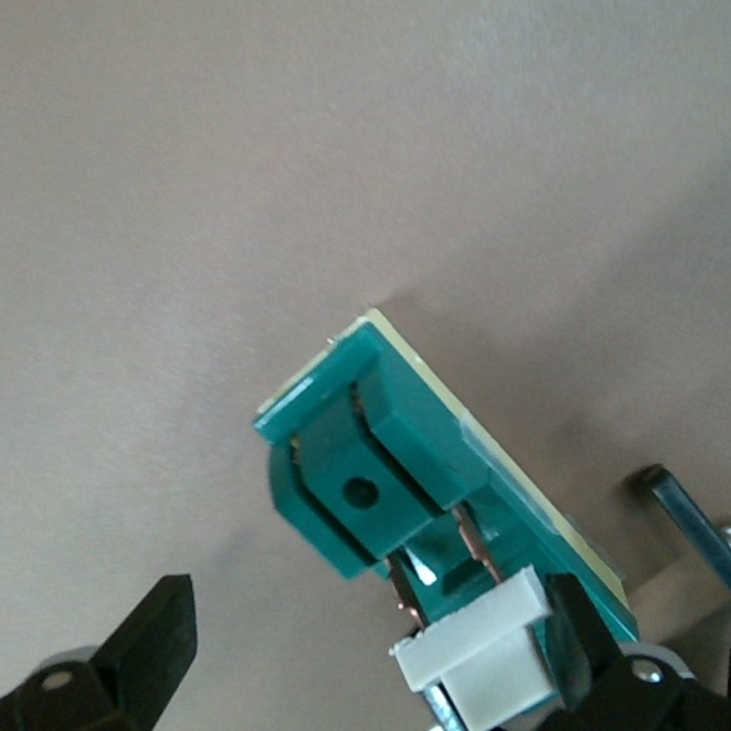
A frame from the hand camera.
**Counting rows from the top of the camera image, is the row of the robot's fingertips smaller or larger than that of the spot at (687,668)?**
Smaller

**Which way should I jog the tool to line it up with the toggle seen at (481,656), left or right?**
Right

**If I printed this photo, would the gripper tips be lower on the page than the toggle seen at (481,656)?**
No

